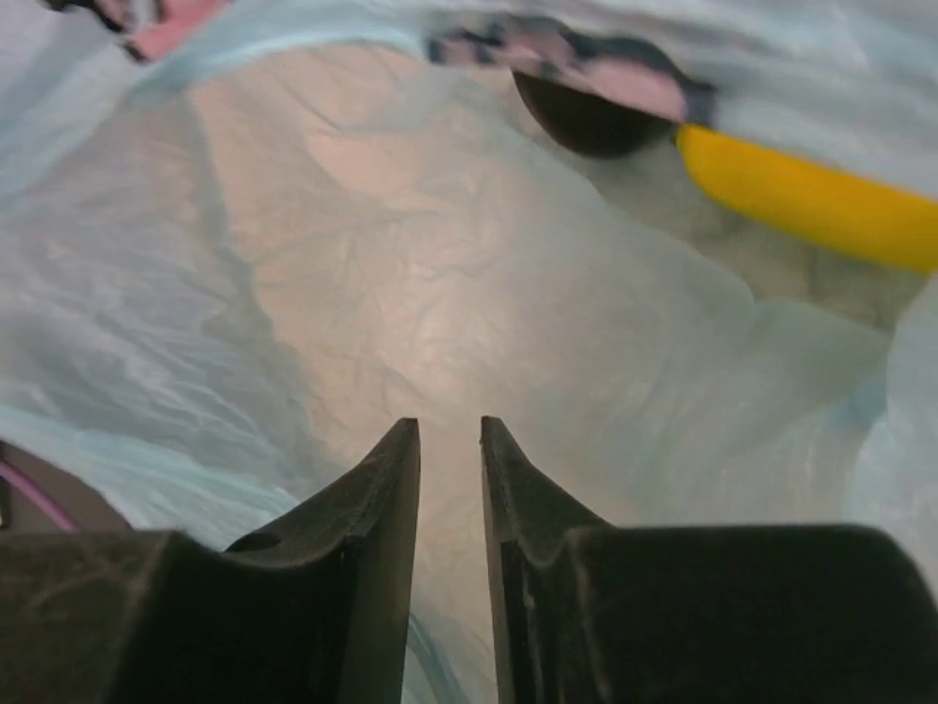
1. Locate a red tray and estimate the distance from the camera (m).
Not found
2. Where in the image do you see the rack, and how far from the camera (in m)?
Can't see any rack
